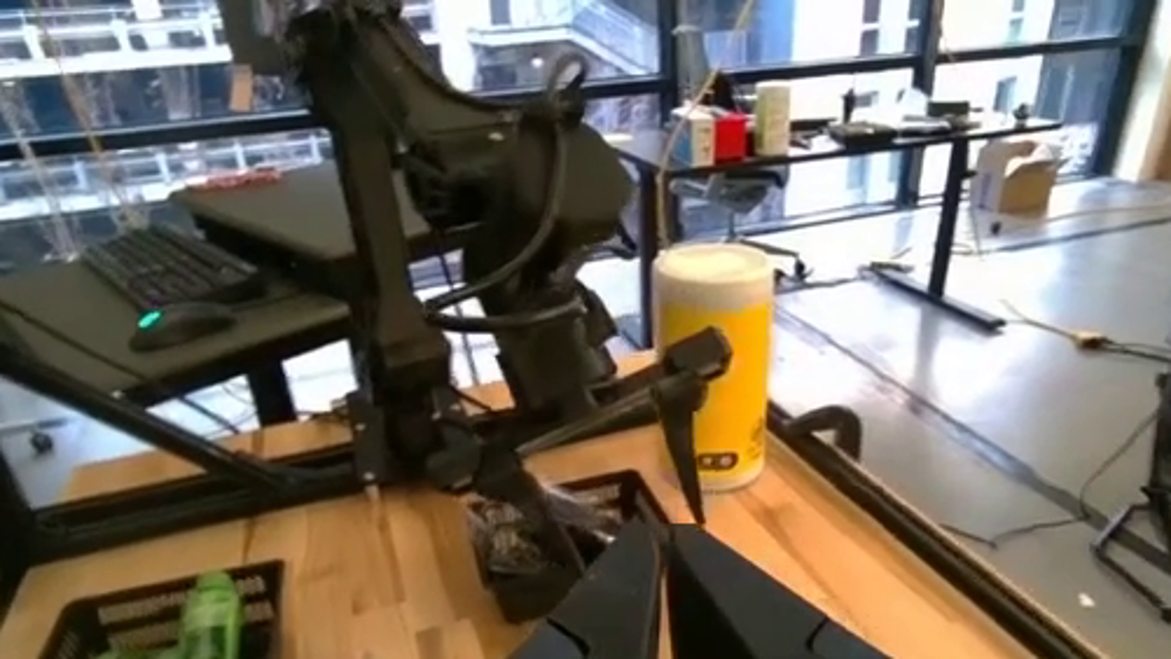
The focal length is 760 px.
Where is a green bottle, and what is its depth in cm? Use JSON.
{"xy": [213, 606], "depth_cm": 53.8}
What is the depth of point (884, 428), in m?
2.490
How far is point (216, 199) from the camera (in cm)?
132.0
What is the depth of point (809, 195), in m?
4.186
